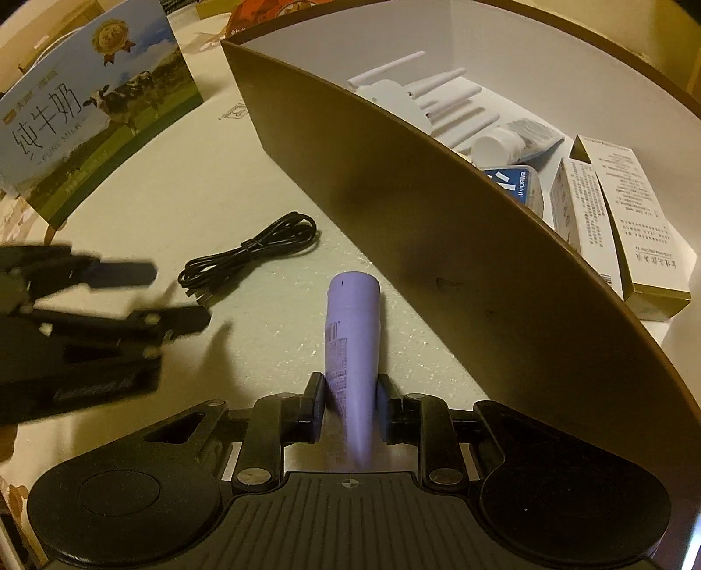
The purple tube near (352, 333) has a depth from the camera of 137mm.
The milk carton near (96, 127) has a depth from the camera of 269mm.
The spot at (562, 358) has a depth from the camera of 81mm.
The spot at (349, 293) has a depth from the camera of 147mm.
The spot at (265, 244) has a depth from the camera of 210mm.
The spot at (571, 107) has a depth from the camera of 210mm.
